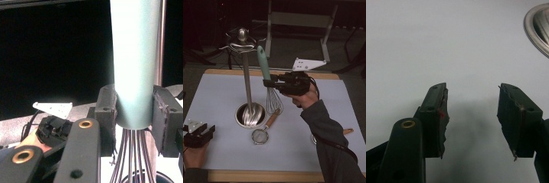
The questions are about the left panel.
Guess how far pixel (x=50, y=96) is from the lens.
133.5 centimeters
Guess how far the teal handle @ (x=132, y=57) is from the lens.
8.2 centimeters
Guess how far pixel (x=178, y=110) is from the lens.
7.1 centimeters
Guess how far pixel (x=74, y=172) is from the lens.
5.0 centimeters
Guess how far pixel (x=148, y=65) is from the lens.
8.3 centimeters
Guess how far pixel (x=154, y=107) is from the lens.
9.1 centimeters
